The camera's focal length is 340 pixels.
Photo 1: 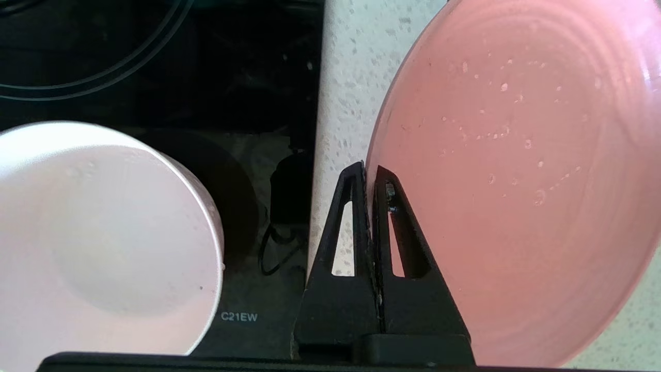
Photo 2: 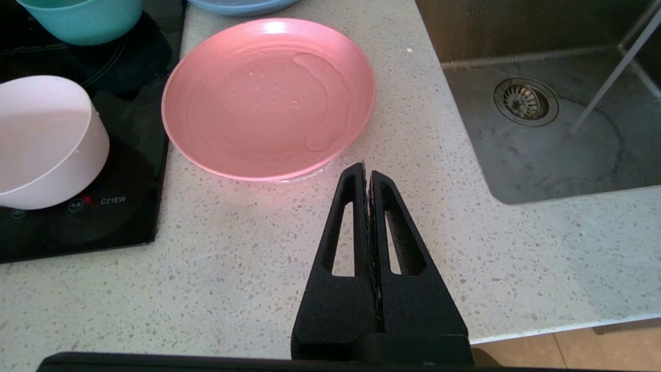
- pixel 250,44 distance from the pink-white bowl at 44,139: 217 mm
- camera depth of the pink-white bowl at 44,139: 301 mm
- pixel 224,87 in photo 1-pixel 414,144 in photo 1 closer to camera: Pixel 414,144 in photo 1
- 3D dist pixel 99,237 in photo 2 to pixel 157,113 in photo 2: 136 mm
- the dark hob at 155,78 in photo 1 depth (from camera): 187 mm
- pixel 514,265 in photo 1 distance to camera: 198 mm
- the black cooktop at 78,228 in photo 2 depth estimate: 294 mm
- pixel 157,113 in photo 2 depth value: 349 mm
